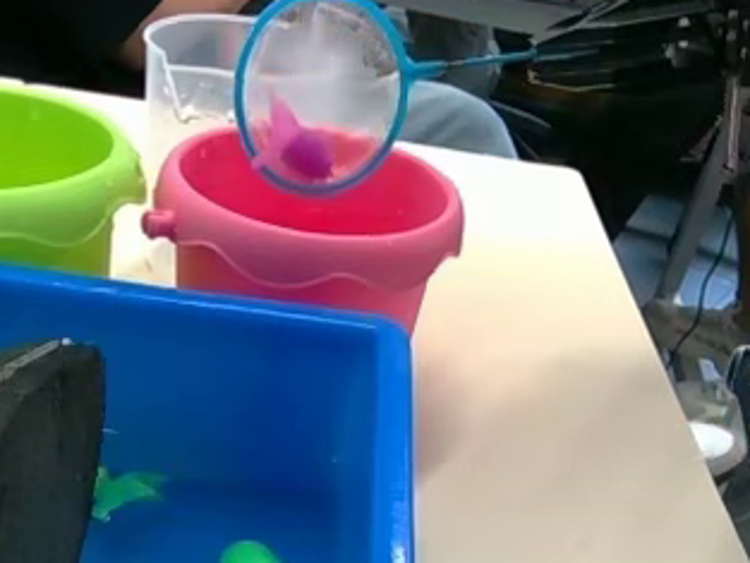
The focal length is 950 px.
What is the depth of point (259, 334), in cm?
29.5
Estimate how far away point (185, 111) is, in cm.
43.9
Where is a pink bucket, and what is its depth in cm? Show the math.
Location: (360, 250)
Endpoints: (154, 192), (455, 251)
Span in pixels = √((455 − 154)² + (251 − 192)²) = 307 px
Physical span ≈ 11.1 cm
Depth = focal length × physical span ÷ span in pixels = 950 × 11.1 ÷ 307 = 34.3 cm
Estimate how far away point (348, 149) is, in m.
0.377
